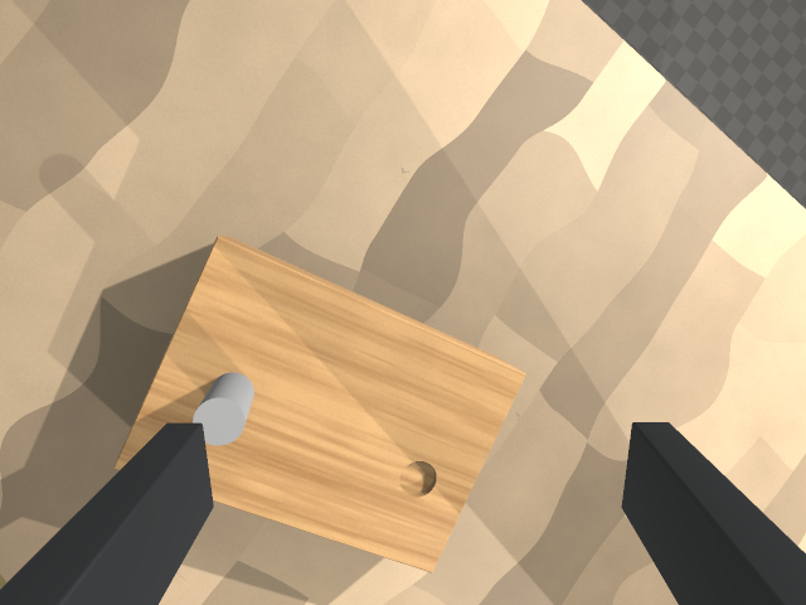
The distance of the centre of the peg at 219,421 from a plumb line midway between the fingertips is 4 cm.
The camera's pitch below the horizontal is 77 degrees.
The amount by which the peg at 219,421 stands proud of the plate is 3 cm.
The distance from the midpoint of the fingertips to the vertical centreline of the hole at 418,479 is 5 cm.
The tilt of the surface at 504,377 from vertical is 90 degrees.
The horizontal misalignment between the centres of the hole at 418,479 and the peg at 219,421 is 7 cm.
